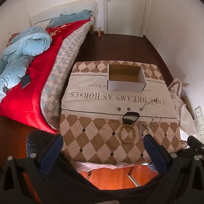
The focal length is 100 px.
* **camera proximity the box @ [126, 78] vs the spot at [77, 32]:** The box @ [126, 78]
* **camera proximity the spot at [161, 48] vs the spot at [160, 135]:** The spot at [160, 135]
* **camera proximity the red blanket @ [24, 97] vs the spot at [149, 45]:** The red blanket @ [24, 97]
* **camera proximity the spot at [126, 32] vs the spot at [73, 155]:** The spot at [73, 155]
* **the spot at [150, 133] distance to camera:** 36cm
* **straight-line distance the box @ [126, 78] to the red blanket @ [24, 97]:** 58cm
